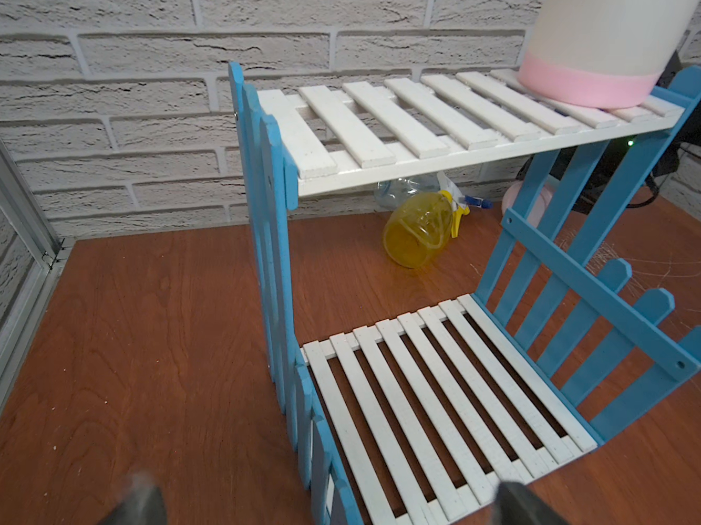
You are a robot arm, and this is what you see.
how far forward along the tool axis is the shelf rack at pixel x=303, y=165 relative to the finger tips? 109 mm.
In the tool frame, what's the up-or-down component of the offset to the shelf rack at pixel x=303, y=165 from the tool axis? Up 65 mm.
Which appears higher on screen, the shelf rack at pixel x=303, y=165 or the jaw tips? The shelf rack at pixel x=303, y=165.
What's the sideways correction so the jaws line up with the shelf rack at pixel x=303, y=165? Left 13 mm.
